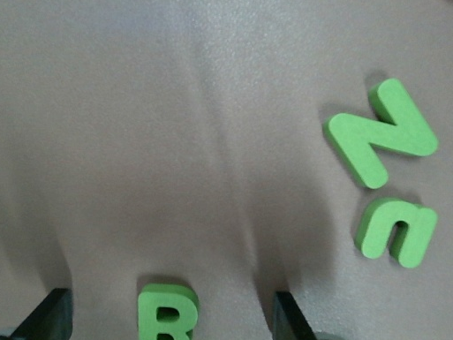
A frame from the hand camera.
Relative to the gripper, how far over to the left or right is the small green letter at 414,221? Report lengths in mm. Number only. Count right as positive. 93
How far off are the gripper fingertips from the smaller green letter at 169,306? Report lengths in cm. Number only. 1.9
